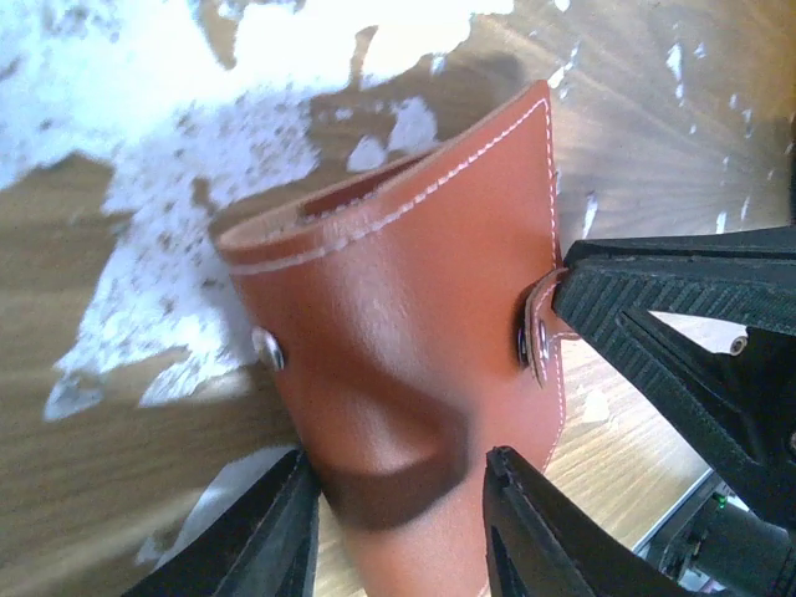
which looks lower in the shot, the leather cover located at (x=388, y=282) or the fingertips the fingertips
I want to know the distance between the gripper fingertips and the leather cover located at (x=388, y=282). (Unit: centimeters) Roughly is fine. 4cm
